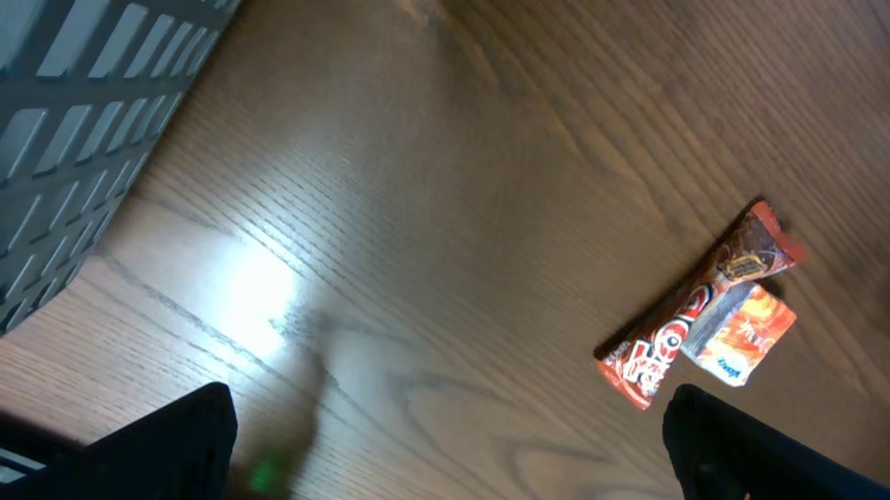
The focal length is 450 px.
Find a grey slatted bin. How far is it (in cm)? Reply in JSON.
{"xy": [103, 57], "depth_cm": 15.0}
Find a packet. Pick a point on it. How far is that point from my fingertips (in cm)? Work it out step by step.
Where the fingertips would meet: pixel (443, 410), depth ≈ 9.5 cm
Packet: pixel (755, 250), depth ≈ 32.3 cm
Forward = object depth - fingertip depth = 32.3 - 9.5 = 22.8 cm
Right of the fingertips ≈ 22.3 cm
Down from the fingertips ≈ -3.4 cm
Distance = sqrt(forward^2 + right^2 + down^2) = sqrt(22.8^2 + 22.3^2 + (-3.4)^2) = 32.1 cm
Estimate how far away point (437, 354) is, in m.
0.345
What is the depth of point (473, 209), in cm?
31.4
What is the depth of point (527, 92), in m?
0.296
